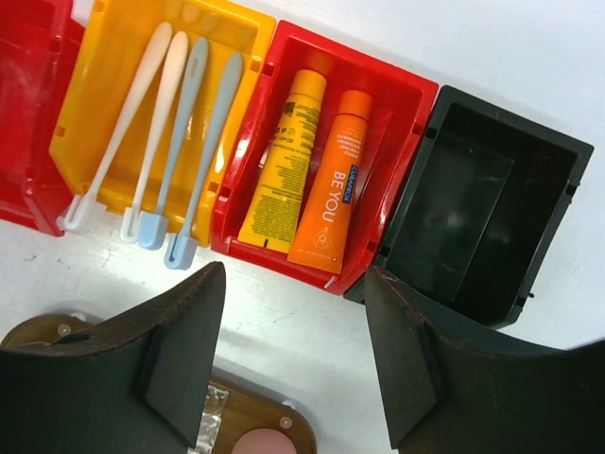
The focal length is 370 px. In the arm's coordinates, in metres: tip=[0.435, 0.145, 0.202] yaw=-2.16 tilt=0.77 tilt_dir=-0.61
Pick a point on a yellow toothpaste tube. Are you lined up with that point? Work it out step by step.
Yellow toothpaste tube: at (271, 218)
Spot straight below the gripper: (292, 228)
Gap right in the picture: about -0.018 m
Gap up in the picture: about 0.009 m
Picture right, in the arm's axes = (cos(yaw), sin(yaw)) = (cos(-2.16), sin(-2.16)) = (-0.556, -0.831)
Picture up, in the arm's axes = (-sin(yaw), cos(yaw)) = (0.831, -0.556)
Move = gap right * picture right + gap up * picture up = -0.018 * (-0.556, -0.831) + 0.009 * (0.831, -0.556) = (0.017, 0.010) m
Target = tip + move = (0.435, 0.145) + (0.017, 0.010) = (0.452, 0.155) m
Distance to move = sqrt(0.017^2 + 0.010^2) = 0.01972 m
Lined up (within 0.02 m)? 0.01972 < 0.02, so yes
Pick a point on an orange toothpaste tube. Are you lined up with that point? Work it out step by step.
Orange toothpaste tube: at (319, 240)
Spot straight below the gripper: (292, 228)
Gap right in the picture: about 0.022 m
Gap up in the picture: about -0.009 m
Picture right, in the arm's axes = (cos(yaw), sin(yaw)) = (cos(-2.16), sin(-2.16)) = (-0.556, -0.831)
Picture up, in the arm's axes = (-sin(yaw), cos(yaw)) = (0.831, -0.556)
Move = gap right * picture right + gap up * picture up = 0.022 * (-0.556, -0.831) + (-0.009) * (0.831, -0.556) = (-0.020, -0.013) m
Target = tip + move = (0.435, 0.145) + (-0.020, -0.013) = (0.415, 0.132) m
Distance to move = sqrt((-0.020)^2 + (-0.013)^2) = 0.024 m
Lined up (within 0.02 m)? 0.024 >= 0.02, so no
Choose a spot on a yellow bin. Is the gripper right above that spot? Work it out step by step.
Yellow bin: at (120, 27)
Spot straight below the gripper: (292, 228)
Gap right in the picture: about -0.127 m
Gap up in the picture: about 0.150 m
Picture right, in the arm's axes = (cos(yaw), sin(yaw)) = (cos(-2.16), sin(-2.16)) = (-0.556, -0.831)
Picture up, in the arm's axes = (-sin(yaw), cos(yaw)) = (0.831, -0.556)
Move = gap right * picture right + gap up * picture up = -0.127 * (-0.556, -0.831) + 0.150 * (0.831, -0.556) = (0.195, 0.022) m
Target = tip + move = (0.435, 0.145) + (0.195, 0.022) = (0.630, 0.167) m
Distance to move = sqrt(0.195^2 + 0.022^2) = 0.196 m
Lined up (within 0.02 m)? 0.196 >= 0.02, so no
